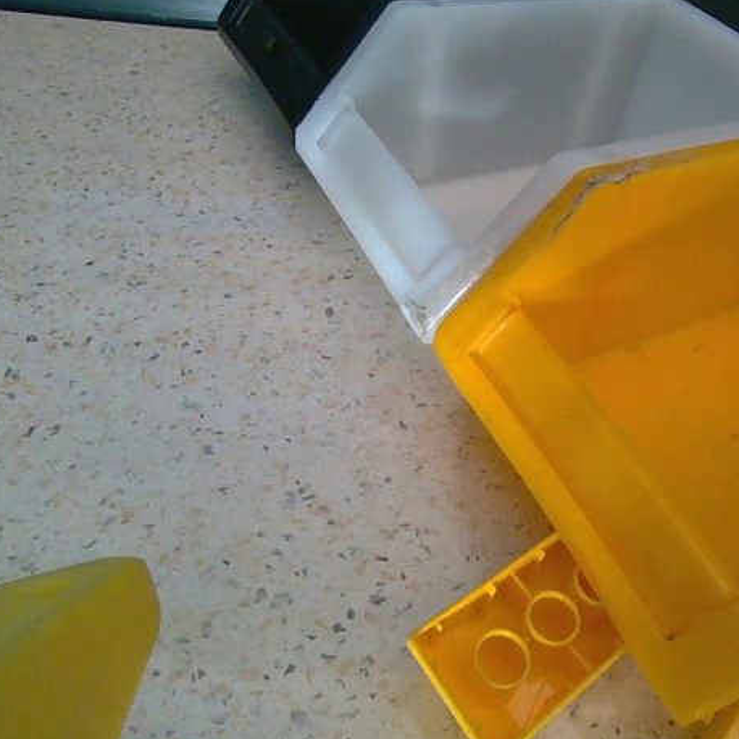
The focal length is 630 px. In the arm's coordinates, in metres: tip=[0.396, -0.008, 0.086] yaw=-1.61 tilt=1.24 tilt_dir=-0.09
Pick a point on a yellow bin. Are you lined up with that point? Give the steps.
Yellow bin: pixel (586, 450)
Going straight down, the gripper lands at: (427, 708)
Error right in the picture ≈ 0.036 m
Error up in the picture ≈ 0.055 m
Picture right, in the arm's axes = (cos(yaw), sin(yaw)) = (cos(-1.61), sin(-1.61)) = (-0.039, -0.999)
Picture up, in the arm's axes = (-sin(yaw), cos(yaw)) = (0.999, -0.039)
Move = error right × picture right + error up × picture up = 0.036 × (-0.039, -0.999) + 0.055 × (0.999, -0.039) = (0.054, -0.038) m
Goal = tip + move = (0.396, -0.008) + (0.054, -0.038) = (0.450, -0.046) m
Length of the move = √(0.054² + (-0.038)²) = 0.066 m
Lined up (within 0.02 m)? 0.066 ≥ 0.02, so no
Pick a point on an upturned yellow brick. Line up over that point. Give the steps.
Upturned yellow brick: pixel (530, 636)
Going straight down, the gripper lands at: (427, 708)
Error right in the picture ≈ 0.023 m
Error up in the picture ≈ 0.017 m
Picture right, in the arm's axes = (cos(yaw), sin(yaw)) = (cos(-1.61), sin(-1.61)) = (-0.039, -0.999)
Picture up, in the arm's axes = (-sin(yaw), cos(yaw)) = (0.999, -0.039)
Move = error right × picture right + error up × picture up = 0.023 × (-0.039, -0.999) + 0.017 × (0.999, -0.039) = (0.016, -0.024) m
Goal = tip + move = (0.396, -0.008) + (0.016, -0.024) = (0.412, -0.032) m
Length of the move = √(0.016² + (-0.024)²) = 0.029 m
Lined up already (within 0.02 m)? 0.029 ≥ 0.02, so no
